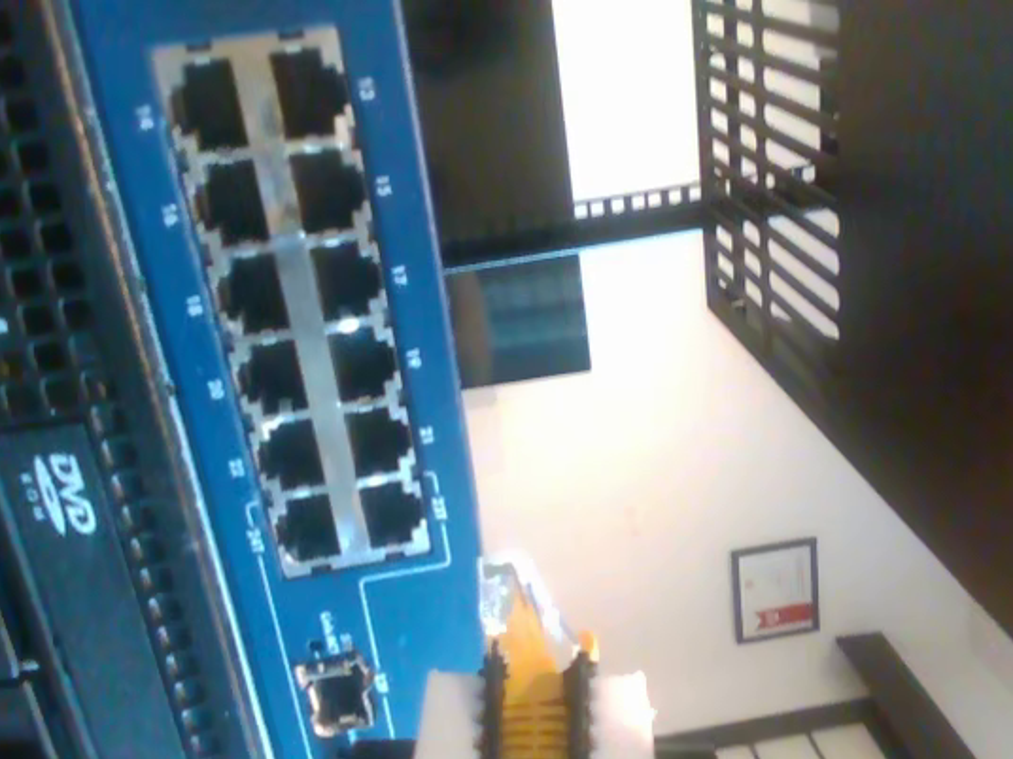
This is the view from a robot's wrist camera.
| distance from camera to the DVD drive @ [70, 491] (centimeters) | 17 |
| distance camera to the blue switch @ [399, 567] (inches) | 8 |
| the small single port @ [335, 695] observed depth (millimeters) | 210 |
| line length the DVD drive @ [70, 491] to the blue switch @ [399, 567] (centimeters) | 6 |
